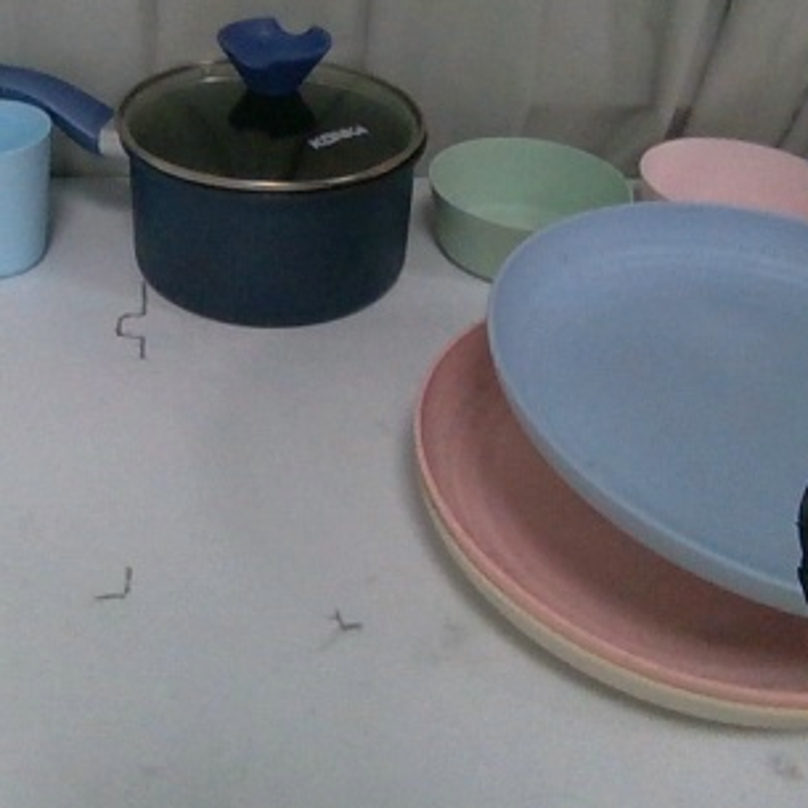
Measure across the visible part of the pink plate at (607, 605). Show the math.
Physical span: about 17.9 cm
Edge pixels: (419, 403), (777, 726)
Apparent span = sqrt((777 - 419)^2 + (726 - 403)^2) = 482 px
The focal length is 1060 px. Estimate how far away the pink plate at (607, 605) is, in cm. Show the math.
Distance = focal length * physical span / apparent span = 1060 * 17.9 / 482 = 39.4 cm
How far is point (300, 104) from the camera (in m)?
0.582
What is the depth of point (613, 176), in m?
0.644
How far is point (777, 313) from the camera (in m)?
0.471
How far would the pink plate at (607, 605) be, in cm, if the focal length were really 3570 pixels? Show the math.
Distance = focal length * physical span / apparent span = 3570 * 17.9 / 482 = 132.6 cm
